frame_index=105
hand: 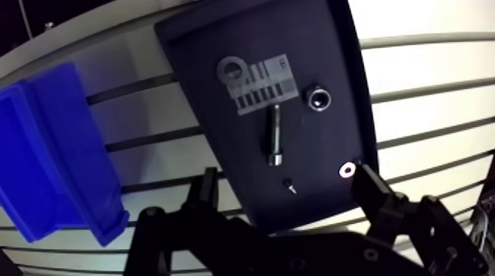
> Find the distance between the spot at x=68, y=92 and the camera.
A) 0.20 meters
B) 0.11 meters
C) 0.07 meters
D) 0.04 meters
A
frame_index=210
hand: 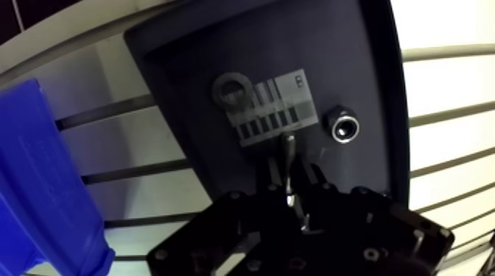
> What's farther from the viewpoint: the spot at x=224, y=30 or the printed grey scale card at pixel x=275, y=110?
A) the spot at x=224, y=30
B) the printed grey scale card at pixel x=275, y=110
B
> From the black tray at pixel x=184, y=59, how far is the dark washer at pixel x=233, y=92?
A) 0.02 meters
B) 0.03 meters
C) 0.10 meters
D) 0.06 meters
B
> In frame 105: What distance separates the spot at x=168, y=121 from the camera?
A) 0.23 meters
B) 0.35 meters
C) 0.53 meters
A
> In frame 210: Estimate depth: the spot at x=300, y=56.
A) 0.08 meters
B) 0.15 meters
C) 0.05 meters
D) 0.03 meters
B
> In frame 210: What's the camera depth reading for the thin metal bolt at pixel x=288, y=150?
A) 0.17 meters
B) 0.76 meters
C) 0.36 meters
A
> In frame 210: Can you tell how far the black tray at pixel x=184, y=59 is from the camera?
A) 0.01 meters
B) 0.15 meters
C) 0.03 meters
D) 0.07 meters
B
